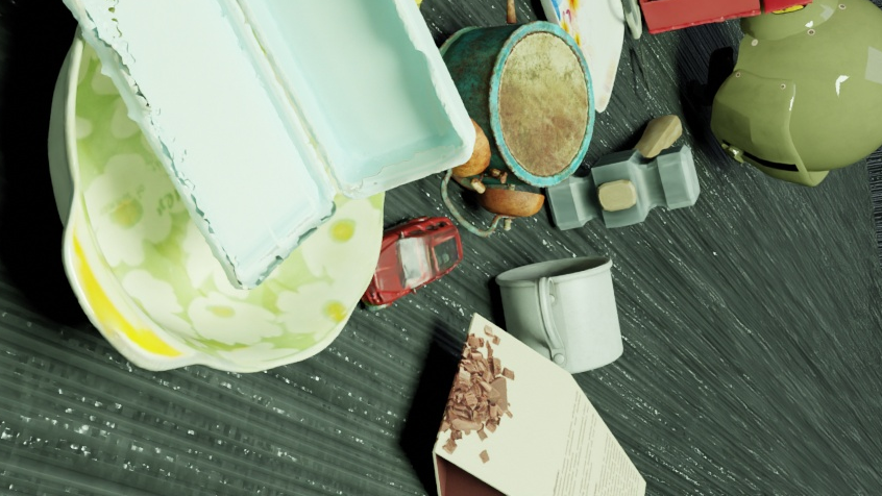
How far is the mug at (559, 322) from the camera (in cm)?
66.9
